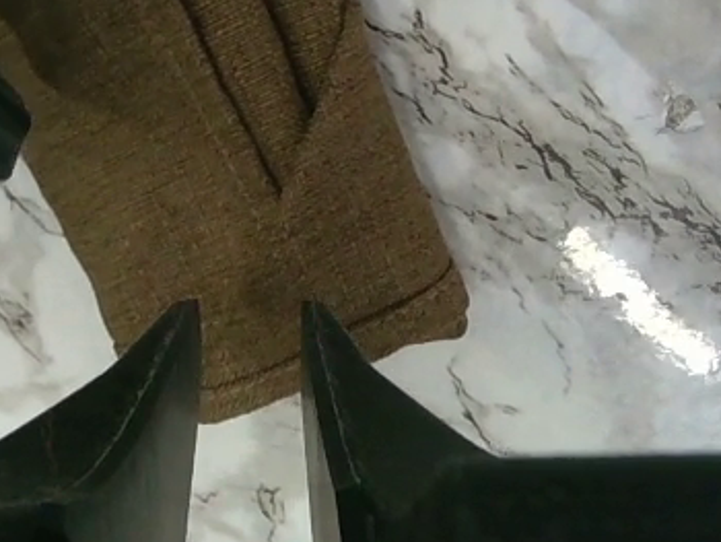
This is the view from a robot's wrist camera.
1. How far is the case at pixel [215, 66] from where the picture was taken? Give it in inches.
6.1
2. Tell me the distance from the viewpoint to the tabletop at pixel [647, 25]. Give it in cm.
15.4
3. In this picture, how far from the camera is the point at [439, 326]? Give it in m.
0.177
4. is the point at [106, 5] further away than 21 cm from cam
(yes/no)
no
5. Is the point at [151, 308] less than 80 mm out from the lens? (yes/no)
no
